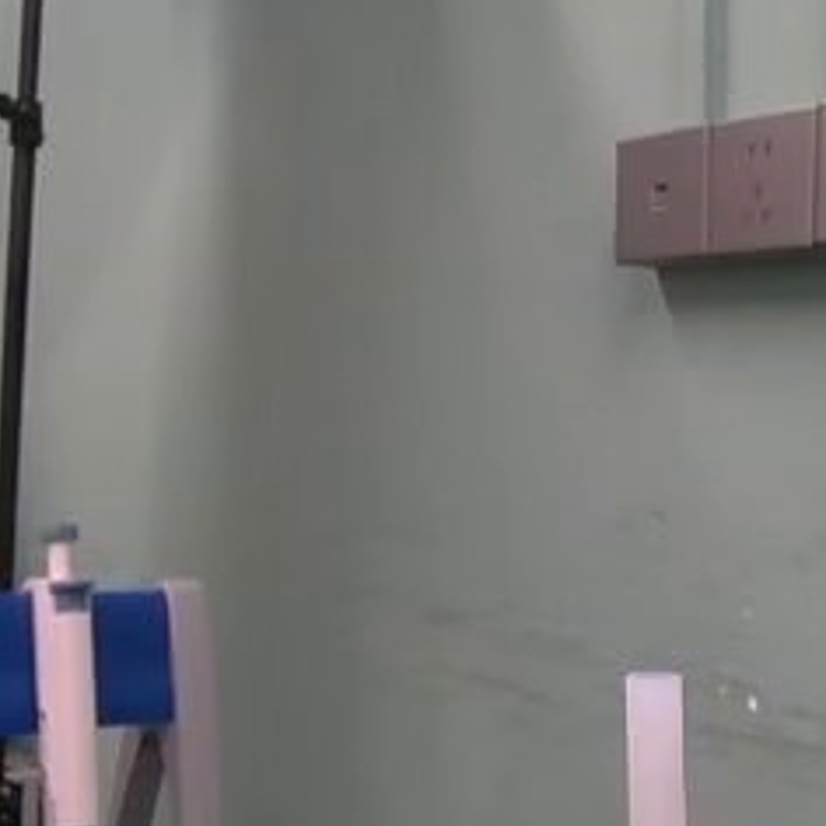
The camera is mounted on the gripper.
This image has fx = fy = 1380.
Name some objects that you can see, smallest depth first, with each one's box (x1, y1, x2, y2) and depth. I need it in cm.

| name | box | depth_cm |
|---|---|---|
| grey wall socket | [707, 108, 816, 259] | 85.2 |
| grey wall socket | [616, 126, 710, 266] | 91.6 |

